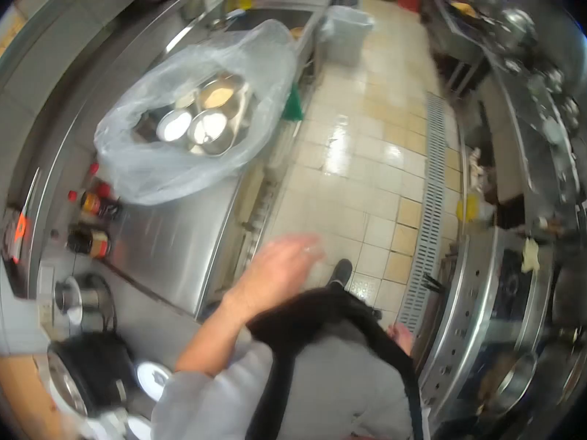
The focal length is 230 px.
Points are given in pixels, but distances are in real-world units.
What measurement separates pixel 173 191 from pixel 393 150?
1.55 m

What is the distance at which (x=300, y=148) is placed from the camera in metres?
1.58

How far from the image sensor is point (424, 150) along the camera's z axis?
1.53m

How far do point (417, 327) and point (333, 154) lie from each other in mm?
1399

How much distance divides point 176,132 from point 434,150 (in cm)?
183.1

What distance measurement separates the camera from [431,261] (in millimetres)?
1422

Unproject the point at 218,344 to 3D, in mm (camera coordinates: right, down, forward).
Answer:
(-116, 198, 303)

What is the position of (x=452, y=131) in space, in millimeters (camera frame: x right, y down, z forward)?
(1417, -771, 1515)

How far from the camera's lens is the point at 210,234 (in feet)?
2.42

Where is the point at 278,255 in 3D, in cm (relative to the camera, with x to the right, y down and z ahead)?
(-2.1, 5.1, 32.2)

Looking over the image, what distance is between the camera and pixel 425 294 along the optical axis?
135.6cm

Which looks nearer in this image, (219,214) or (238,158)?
(238,158)

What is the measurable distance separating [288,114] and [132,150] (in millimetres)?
926

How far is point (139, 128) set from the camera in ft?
1.52

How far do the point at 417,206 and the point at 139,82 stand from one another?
1.75 meters

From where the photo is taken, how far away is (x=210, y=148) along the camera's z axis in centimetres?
56.5

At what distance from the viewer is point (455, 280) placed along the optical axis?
87.6cm

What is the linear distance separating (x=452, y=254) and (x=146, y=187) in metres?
1.88

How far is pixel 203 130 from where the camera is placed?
0.56m
